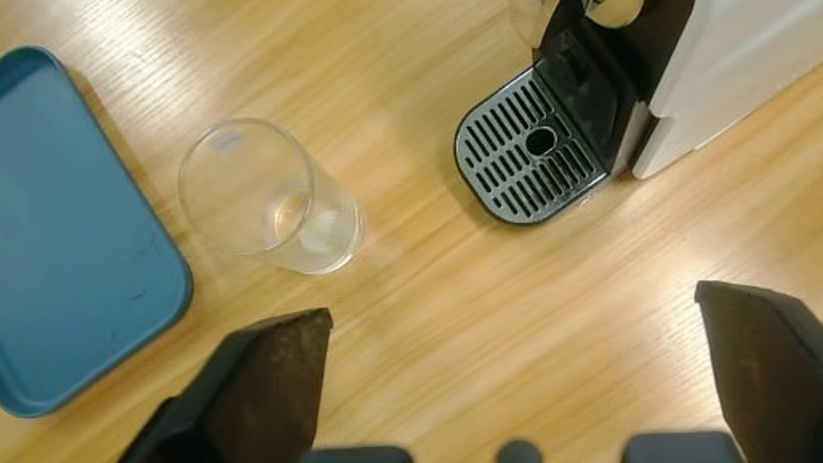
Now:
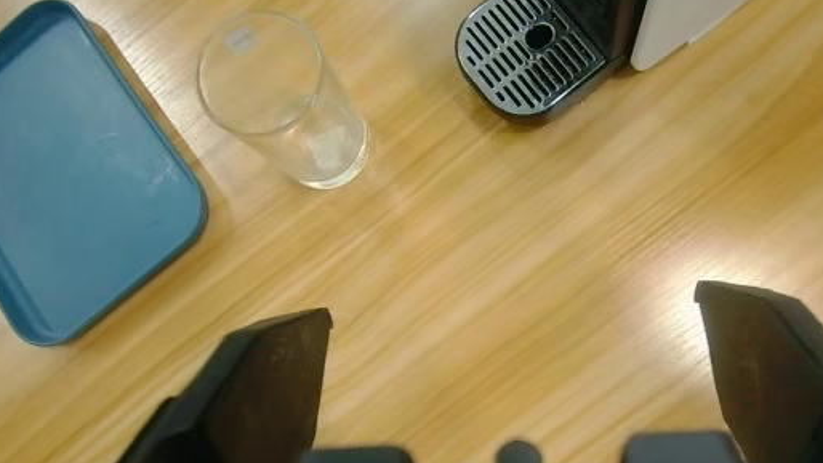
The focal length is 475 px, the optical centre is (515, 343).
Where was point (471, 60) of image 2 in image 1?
[469, 161]
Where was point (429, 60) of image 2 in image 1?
[427, 146]
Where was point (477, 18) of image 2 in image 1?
[478, 117]
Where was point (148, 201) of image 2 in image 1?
[131, 273]
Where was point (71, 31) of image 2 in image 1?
[51, 81]
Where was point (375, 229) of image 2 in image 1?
[363, 319]
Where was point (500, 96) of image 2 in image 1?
[496, 202]
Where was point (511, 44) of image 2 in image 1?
[511, 147]
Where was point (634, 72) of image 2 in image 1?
[634, 180]
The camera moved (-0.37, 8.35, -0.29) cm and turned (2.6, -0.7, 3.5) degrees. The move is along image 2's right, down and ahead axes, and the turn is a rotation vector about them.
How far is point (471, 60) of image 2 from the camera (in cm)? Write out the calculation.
In image 1: (469, 161)
Lens distortion: small
With the camera's turn undone = (469, 161) rotated by (-2.6, 0.7, -3.5) degrees = (465, 188)
Shift in y = 188 - 60 = 128 px
Pixels from centre = 188 - 343 = -155 px
Depth = (focal length · move down - pixels from centre · move ahead) / shift = (475 · 8.35 - (-155) · (-0.29)) / 128 = (3966.25 - 44.95) / 128 = 3921.3 / 128 = 30.6 cm
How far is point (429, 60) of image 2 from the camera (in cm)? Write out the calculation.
In image 1: (427, 146)
Lens distortion: small
With the camera's turn undone = (427, 146) rotated by (-2.6, 0.7, -3.5) degrees = (423, 177)
Shift in y = 177 - 60 = 117 px
Pixels from centre = 177 - 343 = -166 px
Depth = (focal length · move down - pixels from centre · move ahead) / shift = (475 · 8.35 - (-166) · (-0.29)) / 117 = (3966.25 - 48.14) / 117 = 3918.11 / 117 = 33.5 cm
